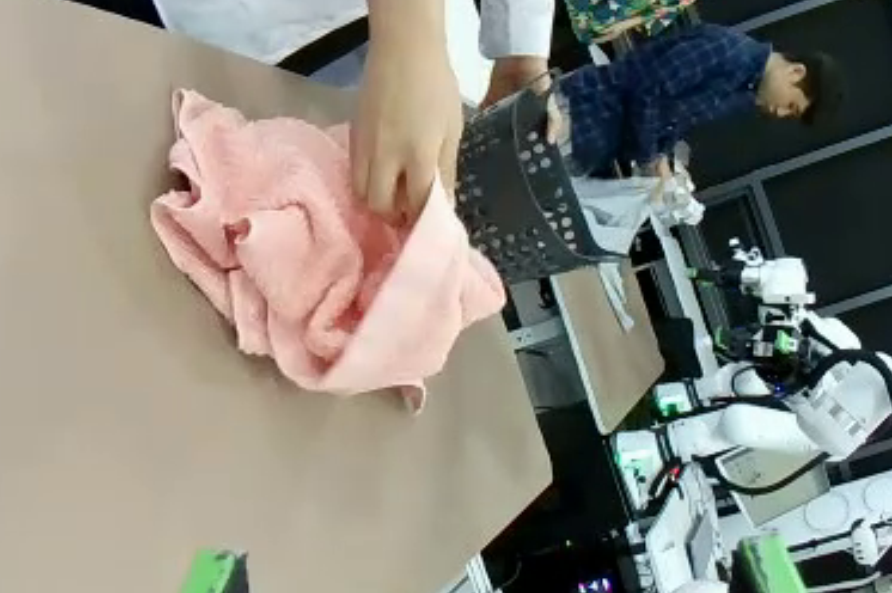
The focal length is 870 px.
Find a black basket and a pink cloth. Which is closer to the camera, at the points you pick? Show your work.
Black basket: pixel (515, 202), depth ≈ 98.5 cm
Pink cloth: pixel (357, 300), depth ≈ 79.7 cm
Compare the depths: 79.7 < 98.5
Closer to the camera: pink cloth
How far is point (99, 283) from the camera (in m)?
0.565
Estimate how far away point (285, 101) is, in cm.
89.6
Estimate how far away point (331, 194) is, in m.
0.803
